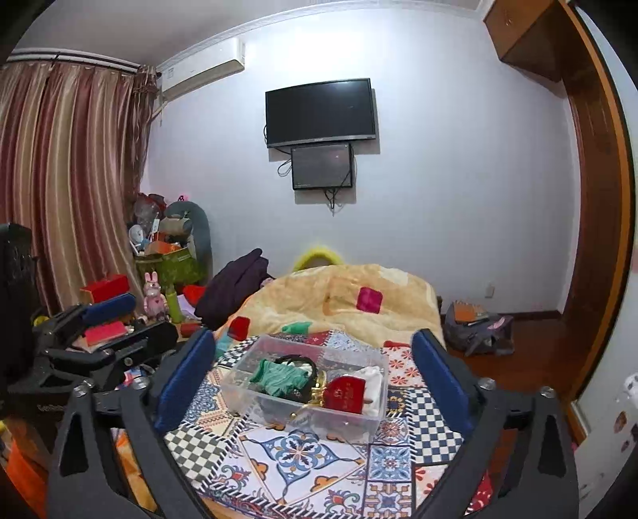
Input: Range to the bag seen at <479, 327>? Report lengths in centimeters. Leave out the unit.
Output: 116.4
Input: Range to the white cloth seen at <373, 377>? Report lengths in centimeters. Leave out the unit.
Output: 36.9
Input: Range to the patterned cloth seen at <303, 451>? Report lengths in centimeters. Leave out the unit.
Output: 29.1
